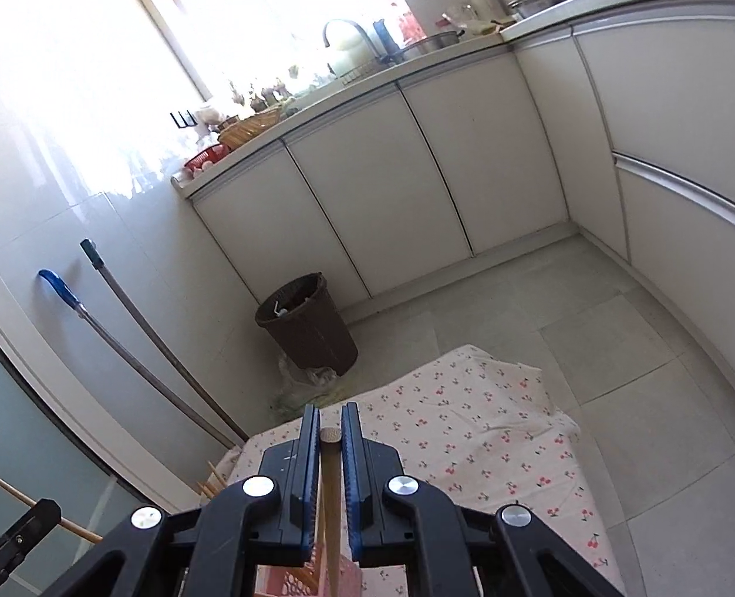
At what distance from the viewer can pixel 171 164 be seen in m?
1.120

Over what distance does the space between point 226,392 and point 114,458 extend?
0.530 metres

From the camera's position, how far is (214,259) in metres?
1.182

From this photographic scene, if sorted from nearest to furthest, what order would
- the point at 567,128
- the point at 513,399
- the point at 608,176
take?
the point at 513,399
the point at 608,176
the point at 567,128

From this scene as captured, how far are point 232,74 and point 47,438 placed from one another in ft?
5.759

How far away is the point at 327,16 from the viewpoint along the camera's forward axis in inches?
51.95

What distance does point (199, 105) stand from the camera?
1.486 metres

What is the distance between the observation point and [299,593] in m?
0.316

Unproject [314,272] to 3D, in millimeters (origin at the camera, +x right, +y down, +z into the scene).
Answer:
(-175, -87, 1205)

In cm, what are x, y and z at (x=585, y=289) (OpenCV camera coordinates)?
(67.3, -4.0, 96.9)

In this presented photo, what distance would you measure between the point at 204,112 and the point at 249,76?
0.961ft

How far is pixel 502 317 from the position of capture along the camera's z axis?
105.9 cm

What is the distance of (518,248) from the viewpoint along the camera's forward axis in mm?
1234

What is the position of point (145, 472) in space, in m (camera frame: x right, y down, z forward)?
(-0.384, 0.301, 0.490)

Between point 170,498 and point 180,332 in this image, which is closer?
point 170,498

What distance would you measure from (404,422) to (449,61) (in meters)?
1.023

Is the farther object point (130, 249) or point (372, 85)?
point (372, 85)

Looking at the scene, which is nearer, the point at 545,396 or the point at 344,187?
the point at 545,396

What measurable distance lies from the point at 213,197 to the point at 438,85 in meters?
0.833

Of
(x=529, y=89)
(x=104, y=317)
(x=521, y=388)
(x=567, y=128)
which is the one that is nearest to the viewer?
(x=521, y=388)

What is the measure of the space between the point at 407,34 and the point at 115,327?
1.596 metres

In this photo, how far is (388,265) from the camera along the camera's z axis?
127.6cm

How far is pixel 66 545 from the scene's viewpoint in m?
0.284
